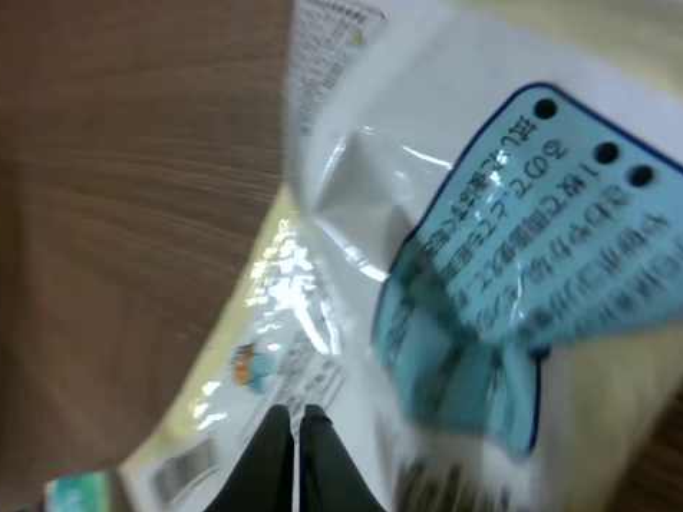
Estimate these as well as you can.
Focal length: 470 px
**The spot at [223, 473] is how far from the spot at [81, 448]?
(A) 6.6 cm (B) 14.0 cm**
B

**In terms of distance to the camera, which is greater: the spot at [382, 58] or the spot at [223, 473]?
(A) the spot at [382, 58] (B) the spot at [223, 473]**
B

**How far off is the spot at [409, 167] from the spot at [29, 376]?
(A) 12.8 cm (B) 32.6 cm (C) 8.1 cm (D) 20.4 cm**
B

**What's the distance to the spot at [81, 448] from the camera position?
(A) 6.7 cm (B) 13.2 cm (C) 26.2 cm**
C

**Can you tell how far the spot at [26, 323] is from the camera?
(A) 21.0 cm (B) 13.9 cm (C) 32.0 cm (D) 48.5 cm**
C

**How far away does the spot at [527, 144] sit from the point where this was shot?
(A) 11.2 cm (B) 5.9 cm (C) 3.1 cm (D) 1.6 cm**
A

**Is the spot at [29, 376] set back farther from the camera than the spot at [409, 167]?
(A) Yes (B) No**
A

